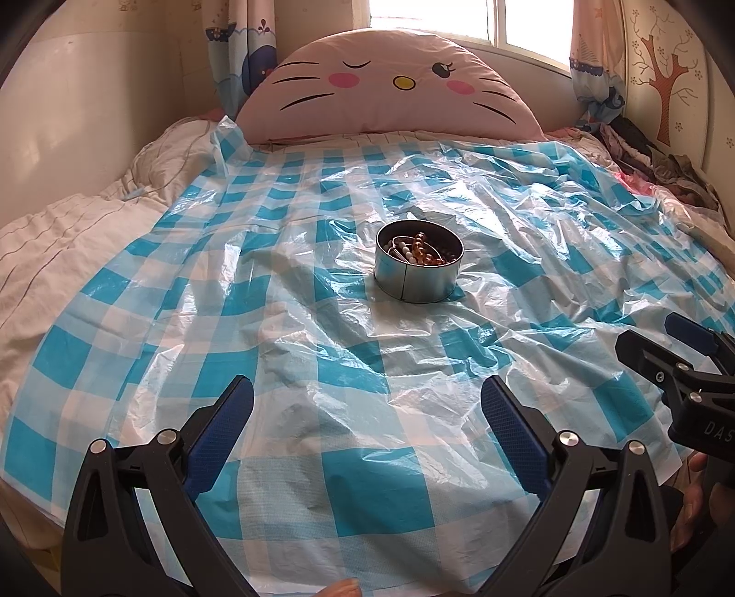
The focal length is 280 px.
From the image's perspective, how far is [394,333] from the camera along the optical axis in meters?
0.256

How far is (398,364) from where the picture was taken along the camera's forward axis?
0.765 ft

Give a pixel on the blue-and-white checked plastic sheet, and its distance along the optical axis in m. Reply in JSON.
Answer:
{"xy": [294, 349], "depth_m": 0.226}

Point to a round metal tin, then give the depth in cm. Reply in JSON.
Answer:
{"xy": [419, 274], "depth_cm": 27.6}

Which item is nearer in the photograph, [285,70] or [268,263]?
[268,263]

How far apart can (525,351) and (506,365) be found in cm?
2.6

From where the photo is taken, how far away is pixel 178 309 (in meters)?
0.267

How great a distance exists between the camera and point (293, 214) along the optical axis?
0.431 meters

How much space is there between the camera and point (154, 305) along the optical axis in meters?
0.256

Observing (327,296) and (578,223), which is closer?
(327,296)

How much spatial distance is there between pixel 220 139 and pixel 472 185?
24.69 inches

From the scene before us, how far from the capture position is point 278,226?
0.413 m

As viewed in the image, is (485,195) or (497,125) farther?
(497,125)

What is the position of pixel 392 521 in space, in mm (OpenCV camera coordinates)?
(15, 121, 118)

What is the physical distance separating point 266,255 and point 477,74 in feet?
3.248

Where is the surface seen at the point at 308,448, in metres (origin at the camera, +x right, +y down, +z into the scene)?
(-0.034, 0.091, 0.152)

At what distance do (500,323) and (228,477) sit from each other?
269mm

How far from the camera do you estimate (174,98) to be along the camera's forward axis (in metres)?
0.757

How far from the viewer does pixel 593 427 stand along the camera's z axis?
0.490ft
